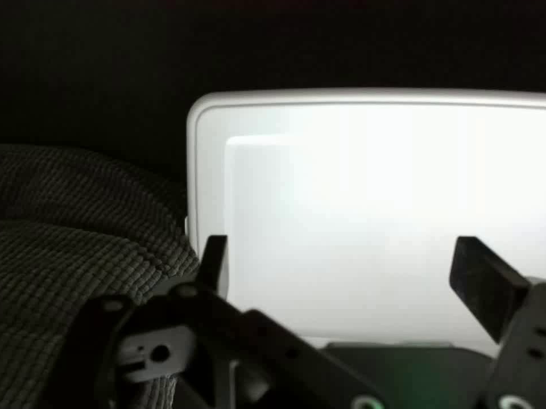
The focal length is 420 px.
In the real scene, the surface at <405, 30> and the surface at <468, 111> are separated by 7.0 inches, point to point.
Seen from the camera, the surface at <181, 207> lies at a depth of 25.4 inches.
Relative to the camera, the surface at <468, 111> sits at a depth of 20.3 inches.
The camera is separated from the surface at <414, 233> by 22.5 inches.
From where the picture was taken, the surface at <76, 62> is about 26.0 inches away.
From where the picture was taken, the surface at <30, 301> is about 16.7 inches away.
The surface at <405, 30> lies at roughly 24.2 inches from the camera.
